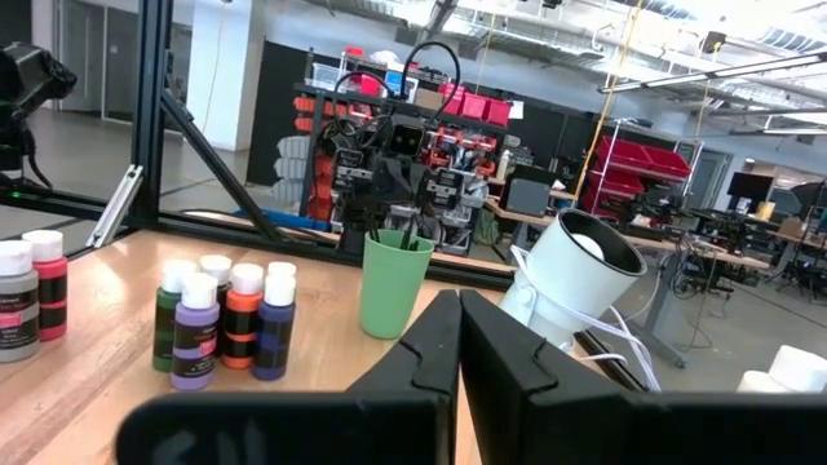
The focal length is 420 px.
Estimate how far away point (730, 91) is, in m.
4.57
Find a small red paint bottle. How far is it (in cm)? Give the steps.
Pixel: (49, 260)
Opposite edges: (41, 230), (60, 336)
Size in pixels = √((60 − 41)² + (336 − 230)²) = 108 px
True size ≈ 10.3 cm
Depth = focal length × true size ÷ size in pixels = 420 × 10.3 ÷ 108 = 40.1 cm
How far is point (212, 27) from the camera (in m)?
4.36
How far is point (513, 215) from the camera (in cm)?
227.1
